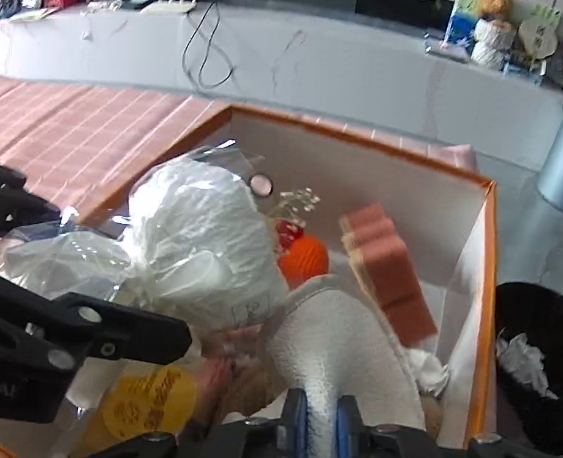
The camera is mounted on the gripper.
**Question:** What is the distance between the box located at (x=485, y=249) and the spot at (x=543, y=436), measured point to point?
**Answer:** 47.4 cm

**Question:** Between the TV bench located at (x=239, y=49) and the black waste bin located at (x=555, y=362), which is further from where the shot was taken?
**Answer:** The TV bench

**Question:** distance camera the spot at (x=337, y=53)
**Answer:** 149.4 cm

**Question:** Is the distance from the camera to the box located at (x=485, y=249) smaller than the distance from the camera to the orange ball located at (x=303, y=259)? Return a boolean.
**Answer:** True

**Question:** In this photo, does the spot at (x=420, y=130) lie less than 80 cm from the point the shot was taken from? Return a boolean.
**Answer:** False

